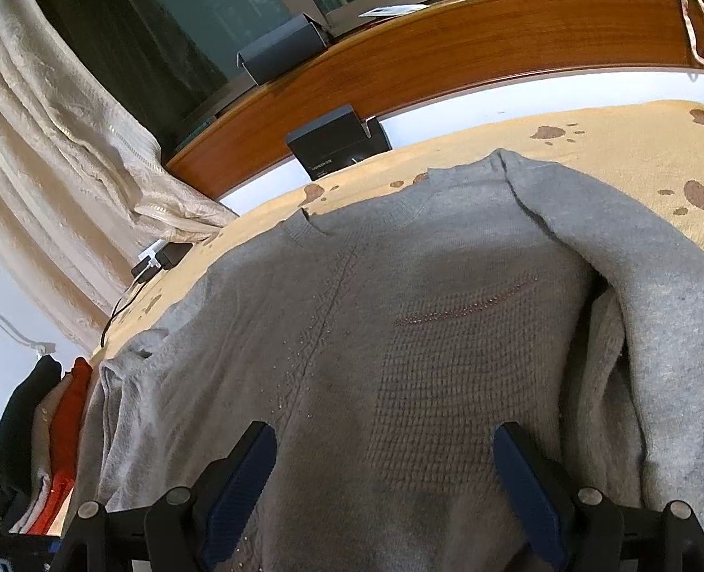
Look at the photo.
<question>how far away is the surface at (539, 553) from the camera in this shot
I need it in inches. Reply in plain English.</question>
<answer>I'd estimate 2.2 inches.</answer>
<question>Tell me the distance between the camera and the surface at (106, 350). I need it in inches. Reply in plain English.</question>
<answer>It's roughly 20.7 inches from the lens.</answer>
<question>Taking the surface at (140, 337) as the closer one, how much farther is the surface at (417, 140), in inches? Reply in plain English.</question>
<answer>That's about 3.0 inches.</answer>
<question>So how far is the surface at (329, 76) from the surface at (539, 553), in inches? Reply in plain English.</question>
<answer>Around 18.2 inches.</answer>
<question>Tell me: the surface at (329, 76) or the surface at (354, 433), which is nearer the camera? Reply in plain English.</question>
<answer>The surface at (354, 433) is the nearer one.</answer>
<question>Find the distance between the surface at (369, 482) and the camera. I need it in inches. Reply in plain English.</question>
<answer>The surface at (369, 482) sits about 4.9 inches away.</answer>
